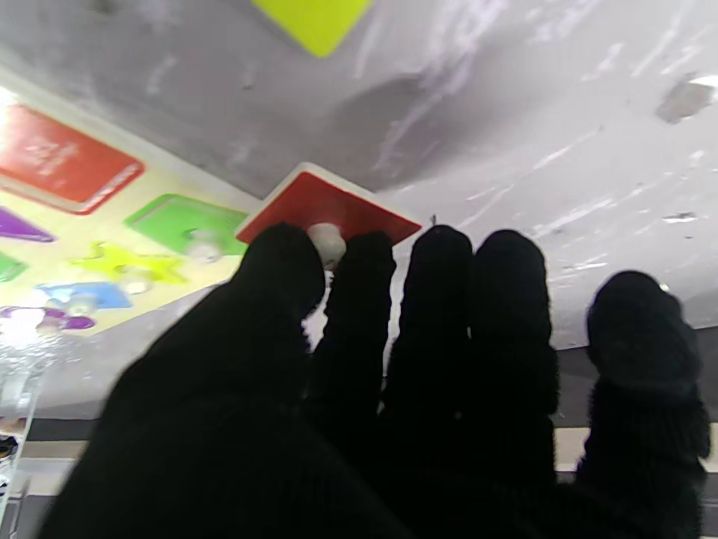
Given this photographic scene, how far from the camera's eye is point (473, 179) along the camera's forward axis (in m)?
0.146

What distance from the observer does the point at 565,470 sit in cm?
40.1

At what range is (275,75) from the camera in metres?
0.104

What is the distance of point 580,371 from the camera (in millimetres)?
405

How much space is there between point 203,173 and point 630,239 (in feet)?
0.631

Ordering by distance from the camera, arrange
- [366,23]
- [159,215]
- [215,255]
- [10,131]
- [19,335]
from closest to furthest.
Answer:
[366,23]
[10,131]
[159,215]
[215,255]
[19,335]

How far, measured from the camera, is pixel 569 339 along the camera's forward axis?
0.373 meters

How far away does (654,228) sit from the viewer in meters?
0.183

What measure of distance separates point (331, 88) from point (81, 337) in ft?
0.926

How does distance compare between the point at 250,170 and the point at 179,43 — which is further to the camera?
the point at 250,170

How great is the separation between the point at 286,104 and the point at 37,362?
375 mm

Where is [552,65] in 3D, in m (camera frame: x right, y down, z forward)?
(0.050, -0.053, 0.103)

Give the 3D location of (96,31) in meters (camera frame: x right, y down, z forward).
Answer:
(-0.060, -0.054, 0.093)

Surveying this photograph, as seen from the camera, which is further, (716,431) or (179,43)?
(716,431)

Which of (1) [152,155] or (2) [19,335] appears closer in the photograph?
(1) [152,155]

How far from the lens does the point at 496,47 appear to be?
0.321 feet

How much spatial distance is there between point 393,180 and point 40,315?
9.30 inches

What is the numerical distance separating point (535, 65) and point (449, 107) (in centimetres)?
2.4

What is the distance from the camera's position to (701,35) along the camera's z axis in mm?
95

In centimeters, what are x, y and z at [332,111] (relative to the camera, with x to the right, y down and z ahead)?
(-0.7, -4.5, 11.6)

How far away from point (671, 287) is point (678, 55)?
0.204 metres

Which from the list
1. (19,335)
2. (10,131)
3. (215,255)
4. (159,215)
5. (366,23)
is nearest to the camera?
(366,23)

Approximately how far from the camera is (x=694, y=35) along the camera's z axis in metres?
0.095
